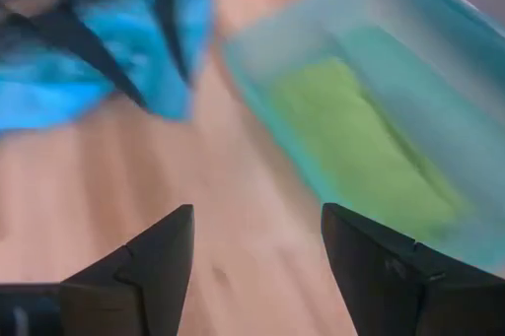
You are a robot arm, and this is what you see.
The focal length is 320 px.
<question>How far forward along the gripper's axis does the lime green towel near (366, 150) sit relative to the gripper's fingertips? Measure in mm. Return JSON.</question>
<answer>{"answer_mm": 136}</answer>
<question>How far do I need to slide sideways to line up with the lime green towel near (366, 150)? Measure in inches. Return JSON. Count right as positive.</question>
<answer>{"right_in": 4}</answer>
